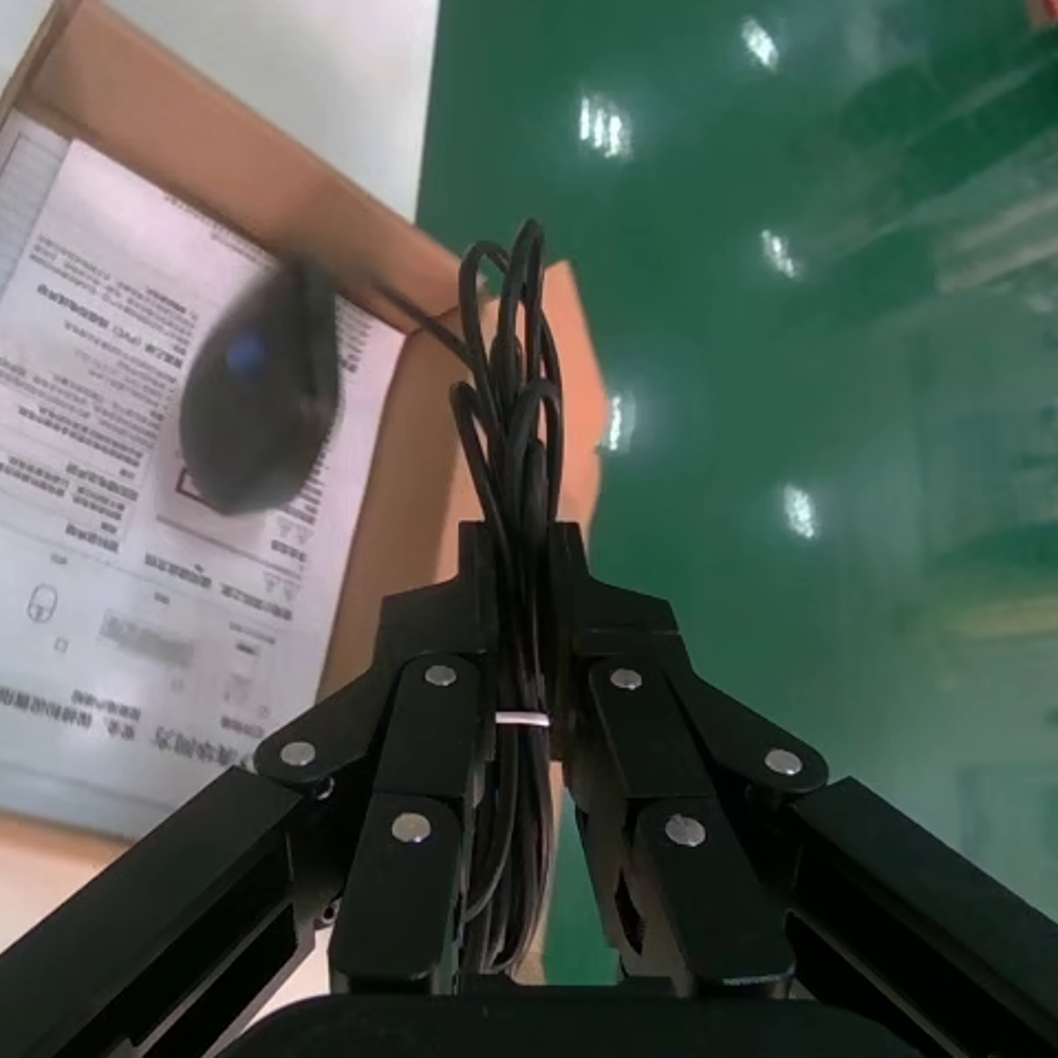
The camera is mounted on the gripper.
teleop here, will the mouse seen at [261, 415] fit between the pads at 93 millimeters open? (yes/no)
yes
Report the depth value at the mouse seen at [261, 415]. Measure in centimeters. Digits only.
31.9
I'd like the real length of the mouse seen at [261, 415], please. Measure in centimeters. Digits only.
8.4
